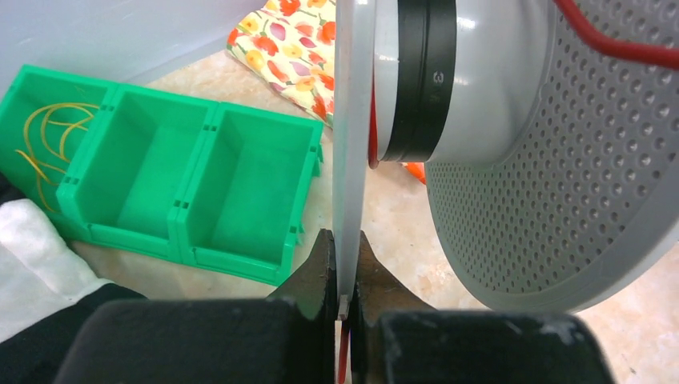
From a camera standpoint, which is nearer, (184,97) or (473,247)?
(473,247)

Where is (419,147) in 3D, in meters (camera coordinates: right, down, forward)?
(0.028, -0.017, 0.131)

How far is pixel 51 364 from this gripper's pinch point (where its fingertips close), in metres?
0.244

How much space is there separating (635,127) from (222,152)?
0.381 m

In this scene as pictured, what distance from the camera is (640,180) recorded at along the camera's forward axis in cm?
7.8

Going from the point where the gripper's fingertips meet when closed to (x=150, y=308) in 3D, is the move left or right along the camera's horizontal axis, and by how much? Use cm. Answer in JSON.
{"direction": "left", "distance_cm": 1.9}

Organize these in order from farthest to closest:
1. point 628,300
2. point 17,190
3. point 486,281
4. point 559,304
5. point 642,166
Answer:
1. point 628,300
2. point 17,190
3. point 486,281
4. point 559,304
5. point 642,166

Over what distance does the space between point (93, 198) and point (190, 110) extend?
0.144 meters

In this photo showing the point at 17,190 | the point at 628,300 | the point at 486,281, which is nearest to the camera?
the point at 486,281

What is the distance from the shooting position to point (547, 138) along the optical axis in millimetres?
105

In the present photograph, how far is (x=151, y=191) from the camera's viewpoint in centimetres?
42.9

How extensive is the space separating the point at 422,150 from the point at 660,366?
45.0 centimetres

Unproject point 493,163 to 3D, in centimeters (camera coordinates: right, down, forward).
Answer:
(5.6, -1.1, 13.1)

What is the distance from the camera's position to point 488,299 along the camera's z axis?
134 mm

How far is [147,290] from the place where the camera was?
1.308 feet

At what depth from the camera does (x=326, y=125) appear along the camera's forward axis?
461 millimetres

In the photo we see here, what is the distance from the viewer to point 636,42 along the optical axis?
0.079 meters

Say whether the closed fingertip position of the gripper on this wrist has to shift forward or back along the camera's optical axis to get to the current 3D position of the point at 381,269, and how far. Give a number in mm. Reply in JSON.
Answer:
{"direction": "back", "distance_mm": 51}

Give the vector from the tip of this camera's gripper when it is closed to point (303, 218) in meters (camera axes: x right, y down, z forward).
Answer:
(-0.051, 0.014, 0.277)

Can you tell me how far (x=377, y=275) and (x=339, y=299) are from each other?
0.045 ft

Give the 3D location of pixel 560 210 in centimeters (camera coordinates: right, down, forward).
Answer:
(6.3, 0.5, 10.0)

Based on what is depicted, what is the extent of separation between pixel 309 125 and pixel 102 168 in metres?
0.236

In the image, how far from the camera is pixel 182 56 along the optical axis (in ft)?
1.665

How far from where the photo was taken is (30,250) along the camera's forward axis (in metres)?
0.323

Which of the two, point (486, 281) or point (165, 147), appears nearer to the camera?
point (486, 281)

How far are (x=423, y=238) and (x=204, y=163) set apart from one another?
265 millimetres

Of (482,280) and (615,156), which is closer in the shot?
(615,156)
